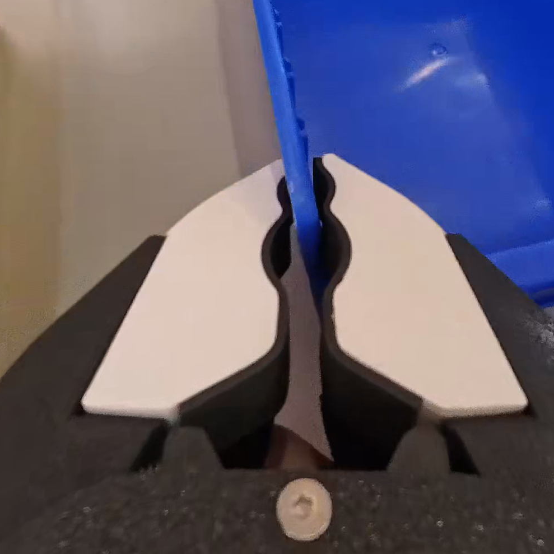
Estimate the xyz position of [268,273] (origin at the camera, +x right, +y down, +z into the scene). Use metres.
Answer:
(-0.001, -0.002, 0.088)

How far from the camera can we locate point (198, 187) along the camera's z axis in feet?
0.770

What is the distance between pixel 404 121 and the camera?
0.218m

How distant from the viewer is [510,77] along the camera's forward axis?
22.4 cm

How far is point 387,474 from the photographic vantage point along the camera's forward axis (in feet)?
0.184

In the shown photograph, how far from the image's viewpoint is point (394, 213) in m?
0.099

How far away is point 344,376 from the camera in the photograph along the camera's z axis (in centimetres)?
7.3

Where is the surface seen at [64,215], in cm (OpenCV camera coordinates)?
(-10.6, -3.4, 23.4)

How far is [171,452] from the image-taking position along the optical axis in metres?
0.063

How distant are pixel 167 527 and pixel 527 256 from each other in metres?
0.121

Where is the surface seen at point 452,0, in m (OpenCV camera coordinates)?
(0.108, -0.170, 0.243)

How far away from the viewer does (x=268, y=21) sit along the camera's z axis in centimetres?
11.9

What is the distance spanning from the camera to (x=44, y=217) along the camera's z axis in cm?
23.5
